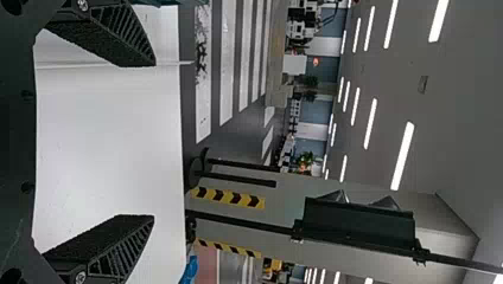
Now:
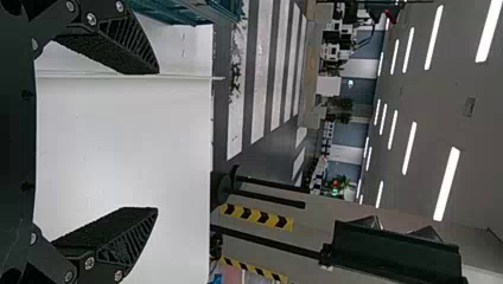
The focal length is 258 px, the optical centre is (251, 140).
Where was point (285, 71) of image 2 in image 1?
[251, 50]
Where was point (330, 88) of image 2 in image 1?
[296, 66]
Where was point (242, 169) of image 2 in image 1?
[212, 151]
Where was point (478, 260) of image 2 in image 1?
[428, 222]
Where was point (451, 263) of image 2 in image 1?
[406, 227]
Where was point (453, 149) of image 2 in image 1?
[409, 124]
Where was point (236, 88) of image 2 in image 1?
[203, 68]
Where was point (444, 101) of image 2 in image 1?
[401, 78]
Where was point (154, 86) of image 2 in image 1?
[117, 74]
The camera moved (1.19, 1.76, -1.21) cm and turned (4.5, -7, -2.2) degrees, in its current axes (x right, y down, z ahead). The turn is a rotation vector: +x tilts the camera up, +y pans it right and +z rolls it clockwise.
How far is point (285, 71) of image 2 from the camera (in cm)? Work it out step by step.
Match in image 1: (251, 50)
Lens distortion: small
Without the rotation = (251, 50) rotated by (-4.5, 7, 2.2) degrees = (285, 72)
Disparity in y = 72 - 71 = 1 px, too small to triangulate
Estimated depth ≈ 475.2 cm
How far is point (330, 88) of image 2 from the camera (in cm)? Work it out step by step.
Match in image 1: (296, 66)
Lens distortion: small
Without the rotation = (296, 66) rotated by (-4.5, 7, 2.2) degrees = (331, 88)
Disparity in x = 331 - 330 = 1 px, too small to triangulate
Estimated depth ≈ 869.2 cm
